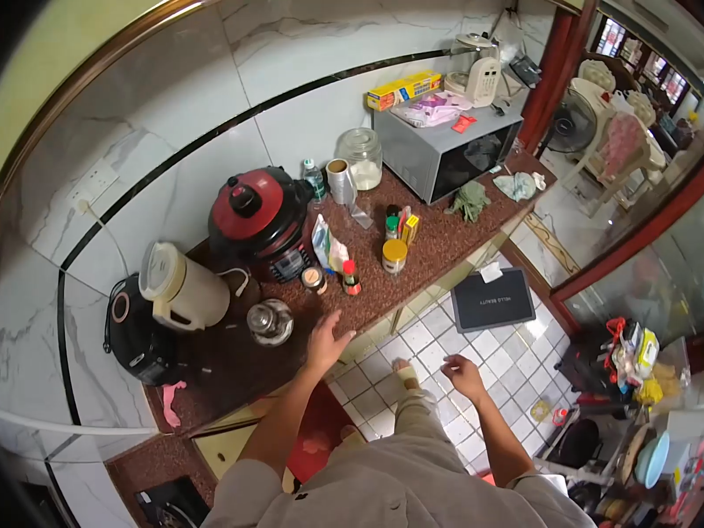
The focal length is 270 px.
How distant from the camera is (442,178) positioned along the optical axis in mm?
867

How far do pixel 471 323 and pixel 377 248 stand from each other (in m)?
0.929

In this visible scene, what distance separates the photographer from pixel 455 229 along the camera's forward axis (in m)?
0.848

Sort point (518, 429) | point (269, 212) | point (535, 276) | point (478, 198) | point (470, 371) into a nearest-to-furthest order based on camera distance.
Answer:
point (470, 371) < point (269, 212) < point (478, 198) < point (518, 429) < point (535, 276)

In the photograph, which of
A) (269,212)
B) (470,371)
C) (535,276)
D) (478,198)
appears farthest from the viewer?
(535,276)

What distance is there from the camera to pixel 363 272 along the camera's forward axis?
81.9 centimetres

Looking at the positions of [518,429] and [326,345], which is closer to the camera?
[326,345]

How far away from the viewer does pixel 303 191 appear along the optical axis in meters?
0.681

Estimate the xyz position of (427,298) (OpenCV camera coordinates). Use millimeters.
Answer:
(418, 194, 1470)

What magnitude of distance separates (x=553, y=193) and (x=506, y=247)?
78.8 cm

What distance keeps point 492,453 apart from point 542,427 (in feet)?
4.022

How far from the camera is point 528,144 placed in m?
0.953

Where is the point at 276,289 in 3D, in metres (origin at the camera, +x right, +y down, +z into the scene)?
(-0.231, 0.077, 0.805)

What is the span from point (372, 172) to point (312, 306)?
0.495 meters

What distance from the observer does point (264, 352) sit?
1121 mm

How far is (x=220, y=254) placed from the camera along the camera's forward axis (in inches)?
27.62

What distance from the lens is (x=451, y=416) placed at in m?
1.229

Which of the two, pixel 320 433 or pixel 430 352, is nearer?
pixel 320 433

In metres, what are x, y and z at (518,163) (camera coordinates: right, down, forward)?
(0.740, -0.454, 0.986)

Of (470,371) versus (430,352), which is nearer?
(470,371)

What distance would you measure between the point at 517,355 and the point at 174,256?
5.523ft

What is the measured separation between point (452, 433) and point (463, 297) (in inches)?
31.23

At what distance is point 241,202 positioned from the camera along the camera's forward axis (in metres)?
0.595
